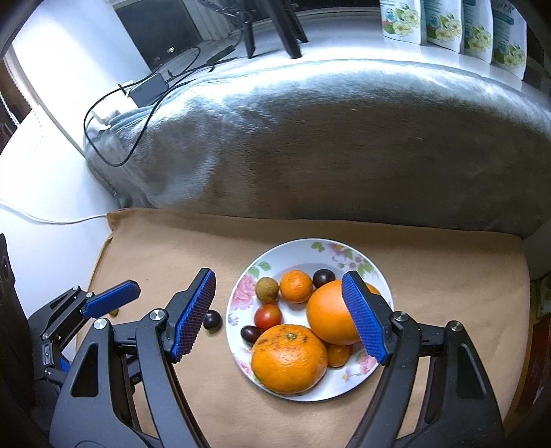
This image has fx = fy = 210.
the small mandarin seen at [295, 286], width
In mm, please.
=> 37 millimetres
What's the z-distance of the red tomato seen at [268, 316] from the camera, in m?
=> 0.210 metres
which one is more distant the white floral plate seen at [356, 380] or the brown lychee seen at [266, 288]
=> the brown lychee
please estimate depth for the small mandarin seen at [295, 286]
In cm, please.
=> 21.5 centimetres
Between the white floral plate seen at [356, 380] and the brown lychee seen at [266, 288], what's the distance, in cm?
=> 13.9 centimetres
